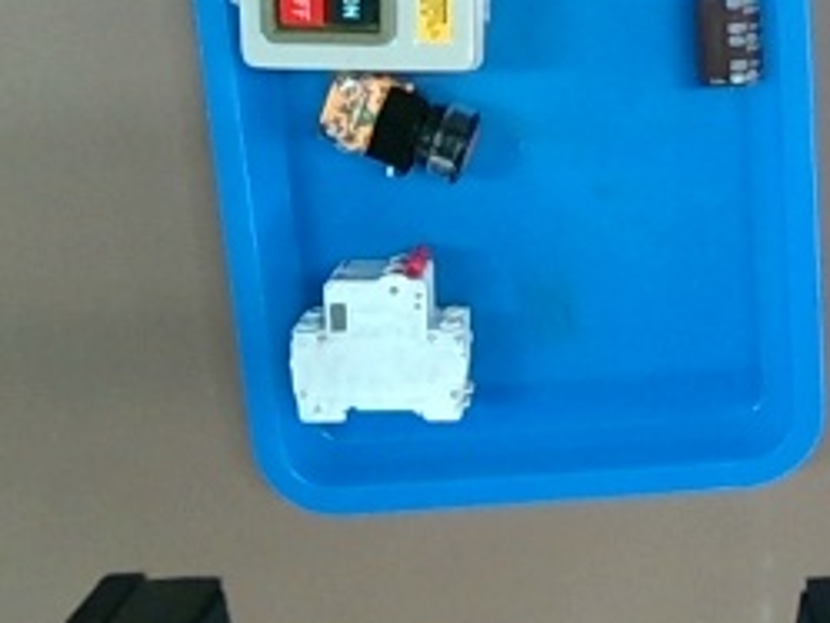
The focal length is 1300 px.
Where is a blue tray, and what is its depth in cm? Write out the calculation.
Position in the image: (628, 224)
Edges: (216, 152), (811, 110)
Size in pixels = √((811 - 216)² + (152 - 110)²) = 596 px
Real size ≈ 26.3 cm
Distance from the camera = focal length · real size / size in pixels = 1300 · 26.3 / 596 = 57.4 cm
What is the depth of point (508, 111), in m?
0.596
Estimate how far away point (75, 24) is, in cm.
58.6
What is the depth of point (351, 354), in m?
0.580
